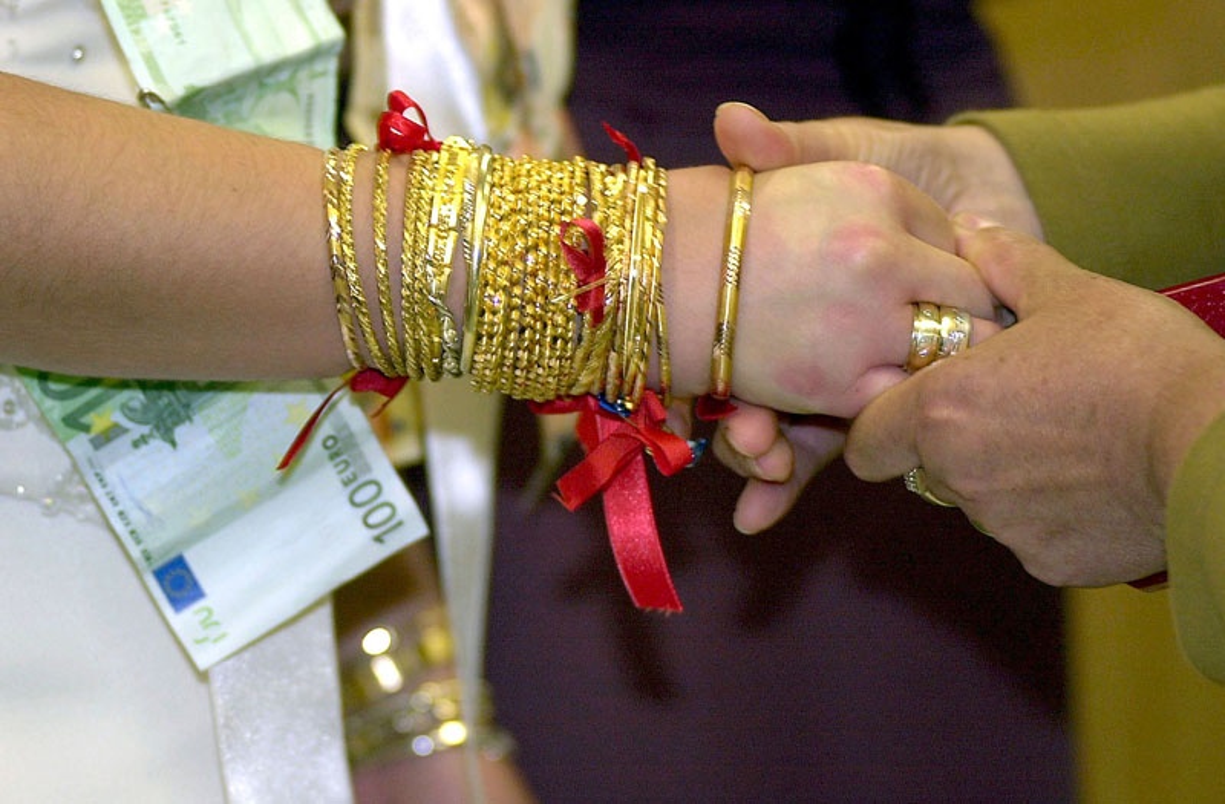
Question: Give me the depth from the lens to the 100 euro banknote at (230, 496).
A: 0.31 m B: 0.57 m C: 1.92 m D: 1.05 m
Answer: B

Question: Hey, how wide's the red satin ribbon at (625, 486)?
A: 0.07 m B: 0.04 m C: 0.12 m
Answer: B

